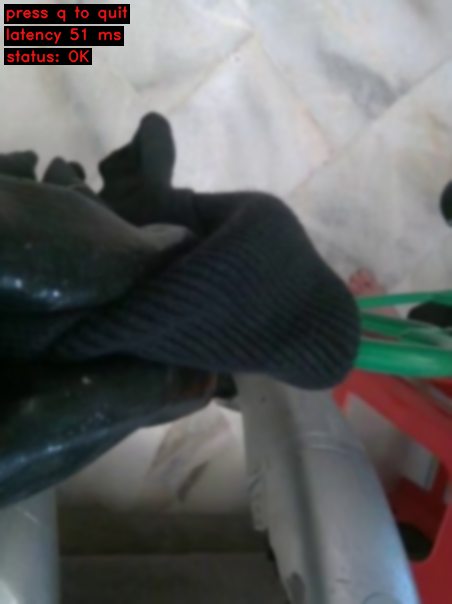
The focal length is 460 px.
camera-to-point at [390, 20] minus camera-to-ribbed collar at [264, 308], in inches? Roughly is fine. around 31 inches
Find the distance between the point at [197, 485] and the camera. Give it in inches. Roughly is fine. around 36 inches
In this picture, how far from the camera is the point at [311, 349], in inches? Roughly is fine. around 3 inches
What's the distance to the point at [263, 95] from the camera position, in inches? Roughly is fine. around 32 inches
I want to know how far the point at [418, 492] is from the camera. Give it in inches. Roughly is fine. around 40 inches
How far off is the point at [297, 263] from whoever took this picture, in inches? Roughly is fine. around 3 inches
